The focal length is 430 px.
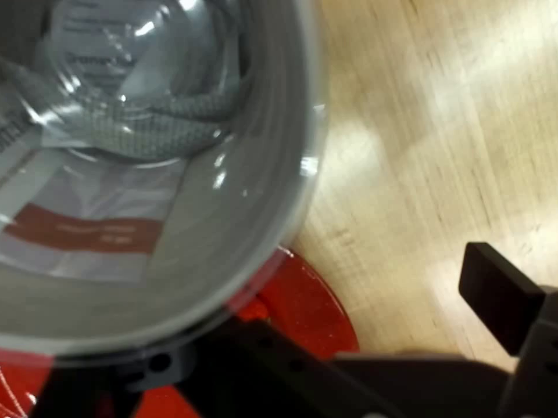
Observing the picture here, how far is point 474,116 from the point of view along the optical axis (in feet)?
0.61

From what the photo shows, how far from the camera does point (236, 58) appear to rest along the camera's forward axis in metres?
0.17

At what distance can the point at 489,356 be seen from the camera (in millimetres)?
260

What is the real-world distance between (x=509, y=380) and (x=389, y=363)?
0.02 metres

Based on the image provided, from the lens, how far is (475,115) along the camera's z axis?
186mm

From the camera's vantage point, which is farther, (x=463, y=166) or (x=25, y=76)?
(x=463, y=166)

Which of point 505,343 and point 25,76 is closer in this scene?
point 505,343

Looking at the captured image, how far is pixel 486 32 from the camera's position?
169 mm

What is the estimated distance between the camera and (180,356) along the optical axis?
11.2 cm

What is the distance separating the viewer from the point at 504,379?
0.291 ft

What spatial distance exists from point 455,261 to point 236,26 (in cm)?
15.8

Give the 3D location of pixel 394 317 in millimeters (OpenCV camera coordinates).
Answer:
(66, 62, 244)

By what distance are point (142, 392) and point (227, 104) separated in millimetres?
116

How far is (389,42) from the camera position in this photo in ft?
0.56

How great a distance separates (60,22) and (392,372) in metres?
0.17

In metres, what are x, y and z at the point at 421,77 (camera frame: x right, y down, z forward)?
(0.059, -0.054, 0.178)

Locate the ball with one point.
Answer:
[253,309]

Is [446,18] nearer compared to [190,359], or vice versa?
[190,359]

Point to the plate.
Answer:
[319,302]
